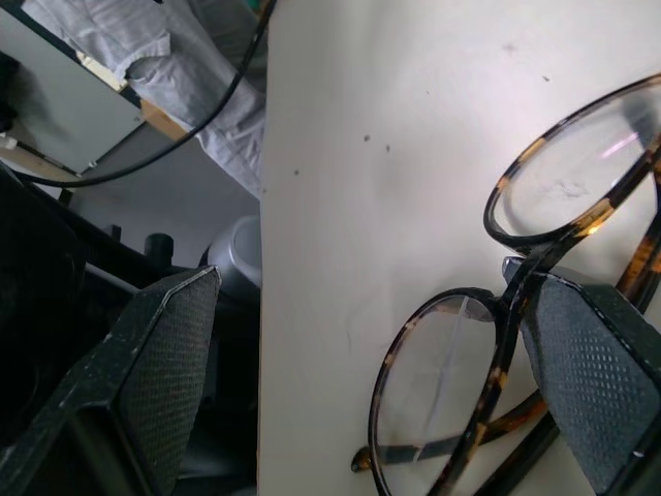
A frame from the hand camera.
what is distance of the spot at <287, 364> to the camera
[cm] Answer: The depth is 15.2 centimeters.
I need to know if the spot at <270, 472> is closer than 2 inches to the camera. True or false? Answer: False.
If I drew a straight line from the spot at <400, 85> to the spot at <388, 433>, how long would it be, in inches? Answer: 5.5 inches or so.
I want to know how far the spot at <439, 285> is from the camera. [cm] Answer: Somewhere near 12.8 centimeters.
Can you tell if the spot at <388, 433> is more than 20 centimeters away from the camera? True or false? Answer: False.
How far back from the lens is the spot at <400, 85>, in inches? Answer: It's roughly 7.0 inches from the lens.
